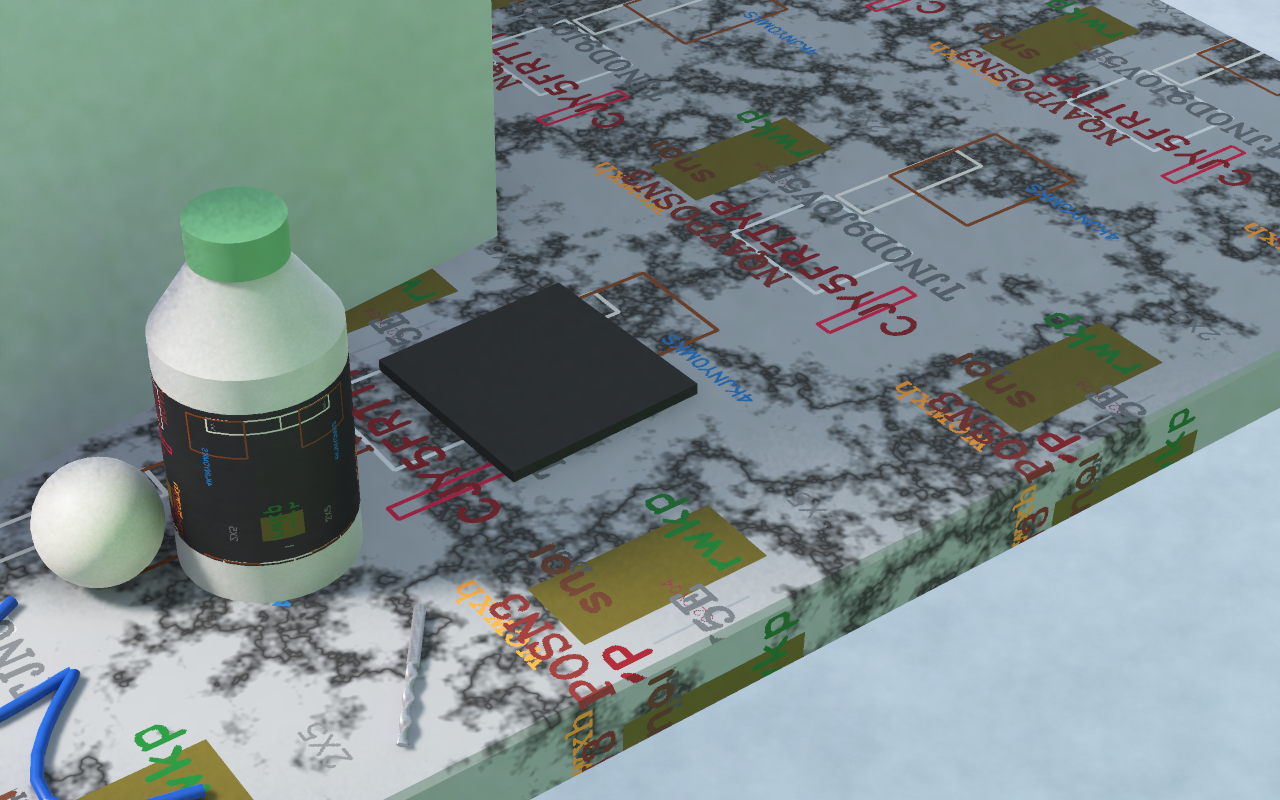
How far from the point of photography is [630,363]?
0.761 metres

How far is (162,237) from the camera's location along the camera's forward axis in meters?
0.713

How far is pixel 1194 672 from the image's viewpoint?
1916 millimetres

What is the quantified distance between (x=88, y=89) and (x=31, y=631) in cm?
16.5

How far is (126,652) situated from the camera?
25.52 inches

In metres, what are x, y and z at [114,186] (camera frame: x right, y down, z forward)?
(-0.166, -0.067, 0.689)

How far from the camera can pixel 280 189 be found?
0.741 metres

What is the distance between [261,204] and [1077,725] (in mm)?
1372

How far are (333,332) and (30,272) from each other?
0.114 m

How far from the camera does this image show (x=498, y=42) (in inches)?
37.68

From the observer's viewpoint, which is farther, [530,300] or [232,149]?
[530,300]

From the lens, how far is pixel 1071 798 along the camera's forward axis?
1795 millimetres

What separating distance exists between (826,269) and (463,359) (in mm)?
147

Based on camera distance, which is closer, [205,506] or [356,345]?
[205,506]

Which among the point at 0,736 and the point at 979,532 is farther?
the point at 979,532

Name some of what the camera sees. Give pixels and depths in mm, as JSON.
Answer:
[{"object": "tile", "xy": [537, 380], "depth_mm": 752}, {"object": "bottle", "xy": [254, 406], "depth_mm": 622}]

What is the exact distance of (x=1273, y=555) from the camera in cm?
204.3

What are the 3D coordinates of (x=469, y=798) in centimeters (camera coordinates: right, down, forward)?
(-4.9, 11.4, 62.4)
